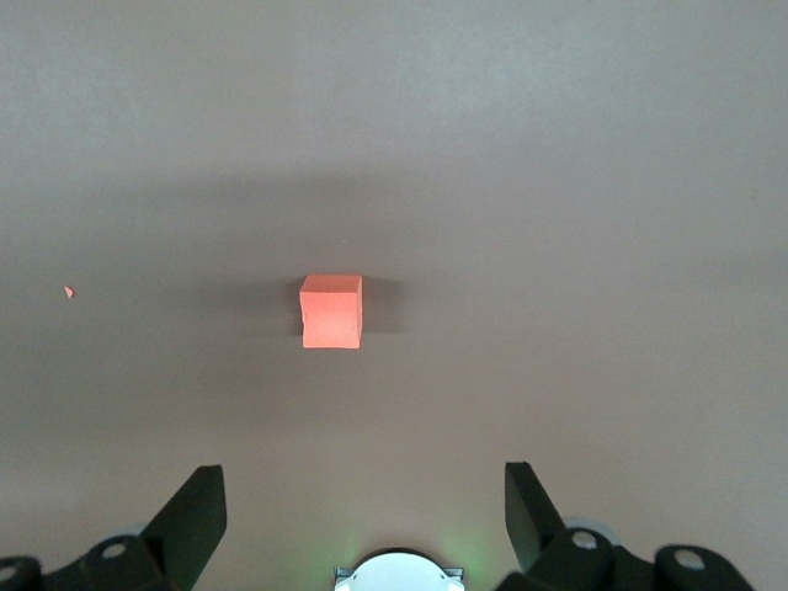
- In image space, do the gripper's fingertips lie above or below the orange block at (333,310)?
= below
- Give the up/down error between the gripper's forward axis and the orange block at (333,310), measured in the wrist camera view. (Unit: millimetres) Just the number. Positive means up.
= 9
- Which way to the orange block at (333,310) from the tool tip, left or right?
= left
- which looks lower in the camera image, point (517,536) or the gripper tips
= point (517,536)
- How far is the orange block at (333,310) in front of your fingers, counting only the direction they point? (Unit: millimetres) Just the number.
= 323
